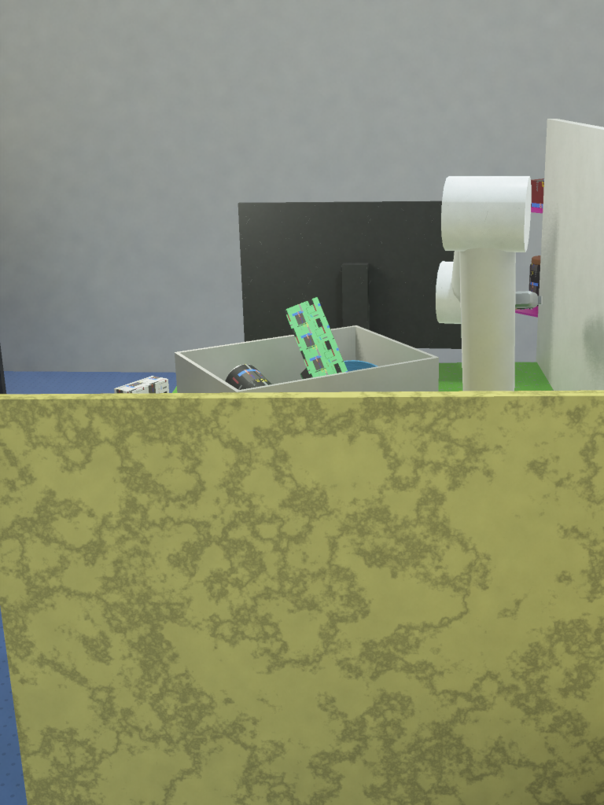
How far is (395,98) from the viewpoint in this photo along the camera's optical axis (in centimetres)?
444.4

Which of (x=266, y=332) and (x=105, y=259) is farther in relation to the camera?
(x=105, y=259)

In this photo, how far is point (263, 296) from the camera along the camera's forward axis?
7.173ft

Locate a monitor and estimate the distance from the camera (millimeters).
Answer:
[345, 267], 2107 millimeters

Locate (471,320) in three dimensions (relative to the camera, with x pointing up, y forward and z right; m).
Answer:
(0.117, 1.403, 0.242)

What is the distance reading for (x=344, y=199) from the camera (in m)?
4.610

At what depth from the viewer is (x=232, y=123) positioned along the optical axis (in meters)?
4.565

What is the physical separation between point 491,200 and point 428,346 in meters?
0.876

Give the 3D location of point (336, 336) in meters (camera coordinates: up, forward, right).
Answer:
(0.135, 2.022, 0.072)

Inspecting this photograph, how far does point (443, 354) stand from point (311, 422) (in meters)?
3.737

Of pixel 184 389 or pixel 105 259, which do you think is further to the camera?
pixel 105 259

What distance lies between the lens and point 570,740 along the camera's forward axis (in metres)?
1.220

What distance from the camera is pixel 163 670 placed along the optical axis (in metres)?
1.228

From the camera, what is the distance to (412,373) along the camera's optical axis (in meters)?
1.771

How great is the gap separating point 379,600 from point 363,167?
363.3cm

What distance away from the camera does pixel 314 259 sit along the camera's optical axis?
7.020ft

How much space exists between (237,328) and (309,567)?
3.753m
